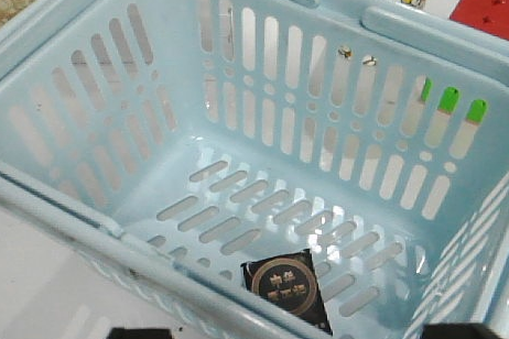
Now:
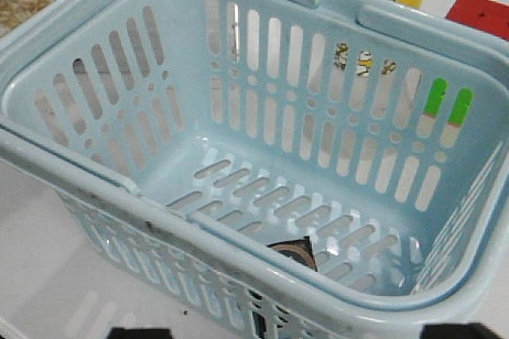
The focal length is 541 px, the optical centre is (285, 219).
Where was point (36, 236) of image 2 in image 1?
[24, 246]
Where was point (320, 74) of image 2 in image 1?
[320, 77]
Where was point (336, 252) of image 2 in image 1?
[338, 262]
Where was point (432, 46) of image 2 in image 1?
[443, 53]
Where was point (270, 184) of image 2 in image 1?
[269, 187]
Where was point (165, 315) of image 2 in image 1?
hidden
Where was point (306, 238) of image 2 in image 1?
[307, 250]
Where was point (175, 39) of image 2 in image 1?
[165, 37]
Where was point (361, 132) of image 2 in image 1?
[365, 138]
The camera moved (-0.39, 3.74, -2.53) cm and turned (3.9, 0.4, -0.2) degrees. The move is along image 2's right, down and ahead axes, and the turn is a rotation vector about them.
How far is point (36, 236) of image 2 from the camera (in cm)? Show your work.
Match in image 1: (24, 246)
Lens distortion: small
With the camera's turn undone = (24, 246) rotated by (-3.9, -0.4, 0.2) degrees = (18, 282)
Disparity in y = 282 - 236 = 46 px
Pixels from centre = 282 - 219 = 63 px
Depth = (focal length * move down - pixels from centre * move ahead) / disparity = (541 * 3.74 - 63 * (-2.53)) / 46 = (2023.34 - (-159.39)) / 46 = 2182.73 / 46 = 47.5 cm
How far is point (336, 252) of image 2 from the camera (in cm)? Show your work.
Match in image 1: (338, 262)
Lens distortion: small
With the camera's turn undone = (338, 262) rotated by (-3.9, -0.4, 0.2) degrees = (334, 299)
Disparity in y = 299 - 252 = 47 px
Pixels from centre = 299 - 219 = 80 px
Depth = (focal length * move down - pixels from centre * move ahead) / disparity = (541 * 3.74 - 80 * (-2.53)) / 47 = (2023.34 - (-202.4)) / 47 = 2225.74 / 47 = 47.4 cm
